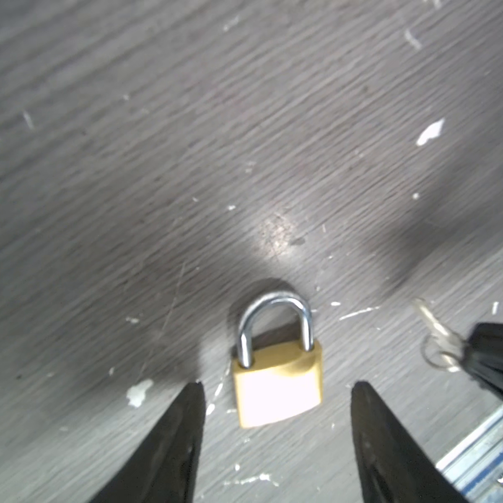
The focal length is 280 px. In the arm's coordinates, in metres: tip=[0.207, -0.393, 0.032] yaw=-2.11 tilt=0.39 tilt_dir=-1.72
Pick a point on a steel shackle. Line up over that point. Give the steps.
Steel shackle: pixel (277, 297)
Spot straight below the gripper: (263, 380)
Offset right in the picture ≈ 0.007 m
Offset up in the picture ≈ 0.027 m
Picture right, in the arm's axes = (cos(yaw), sin(yaw)) = (cos(-2.11), sin(-2.11)) = (-0.513, -0.858)
Picture up, in the arm's axes = (-sin(yaw), cos(yaw)) = (0.858, -0.513)
Move = offset right · picture right + offset up · picture up = 0.007 · (-0.513, -0.858) + 0.027 · (0.858, -0.513) = (0.020, -0.020) m
Target = tip + move = (0.207, -0.393) + (0.020, -0.020) = (0.227, -0.413) m
Distance to move = √(0.020² + (-0.020)²) = 0.028 m
Already lined up (within 0.02 m)? 0.028 ≥ 0.02, so no
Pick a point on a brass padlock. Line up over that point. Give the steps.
Brass padlock: pixel (277, 372)
Spot straight below the gripper: (263, 380)
Offset right in the picture ≈ 0.005 m
Offset up in the picture ≈ 0.002 m
Picture right, in the arm's axes = (cos(yaw), sin(yaw)) = (cos(-2.11), sin(-2.11)) = (-0.513, -0.858)
Picture up, in the arm's axes = (-sin(yaw), cos(yaw)) = (0.858, -0.513)
Move = offset right · picture right + offset up · picture up = 0.005 · (-0.513, -0.858) + 0.002 · (0.858, -0.513) = (-0.001, -0.005) m
Target = tip + move = (0.207, -0.393) + (-0.001, -0.005) = (0.206, -0.398) m
Distance to move = √((-0.001)² + (-0.005)²) = 0.005 m
Already lined up (within 0.02 m)? 0.005 < 0.02, so yes
